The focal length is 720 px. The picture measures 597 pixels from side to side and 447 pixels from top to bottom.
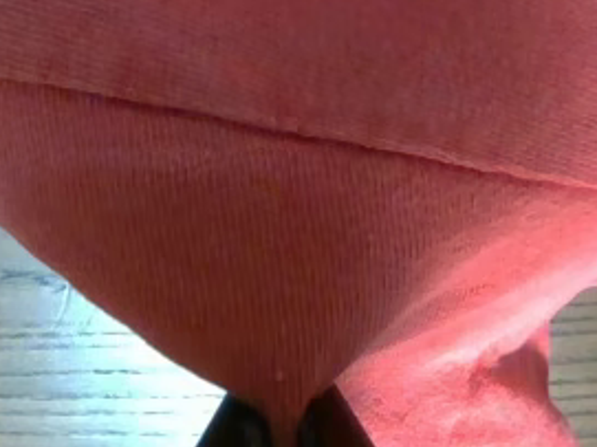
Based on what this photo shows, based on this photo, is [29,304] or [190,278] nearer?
[190,278]

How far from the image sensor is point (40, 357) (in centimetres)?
16.7

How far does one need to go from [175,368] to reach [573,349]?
97mm

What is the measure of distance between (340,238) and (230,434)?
0.165 feet

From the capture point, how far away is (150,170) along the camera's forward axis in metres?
0.123

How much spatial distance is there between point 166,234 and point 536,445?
4.10 inches

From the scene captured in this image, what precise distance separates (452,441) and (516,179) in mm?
60

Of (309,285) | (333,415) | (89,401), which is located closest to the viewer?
(333,415)

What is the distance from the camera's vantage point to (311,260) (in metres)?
0.118

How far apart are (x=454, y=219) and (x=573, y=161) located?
0.095 feet

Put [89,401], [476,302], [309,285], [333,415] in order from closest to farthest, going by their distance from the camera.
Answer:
1. [333,415]
2. [309,285]
3. [476,302]
4. [89,401]

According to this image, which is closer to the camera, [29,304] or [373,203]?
[373,203]

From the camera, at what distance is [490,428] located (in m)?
0.162

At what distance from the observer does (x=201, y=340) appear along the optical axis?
112 millimetres

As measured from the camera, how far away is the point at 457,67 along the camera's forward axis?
0.441 feet

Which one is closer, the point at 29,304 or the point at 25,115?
the point at 25,115

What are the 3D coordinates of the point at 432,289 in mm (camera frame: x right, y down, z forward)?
(24, 12, 131)

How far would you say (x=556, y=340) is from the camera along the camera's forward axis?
178 mm

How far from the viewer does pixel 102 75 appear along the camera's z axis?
0.126 meters

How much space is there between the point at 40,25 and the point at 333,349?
0.076m

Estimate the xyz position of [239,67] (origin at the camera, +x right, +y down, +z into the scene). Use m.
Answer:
(-0.011, -0.028, 0.128)

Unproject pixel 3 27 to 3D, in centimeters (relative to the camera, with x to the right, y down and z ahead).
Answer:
(-5.3, -3.5, 12.3)

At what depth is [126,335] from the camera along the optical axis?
167 mm
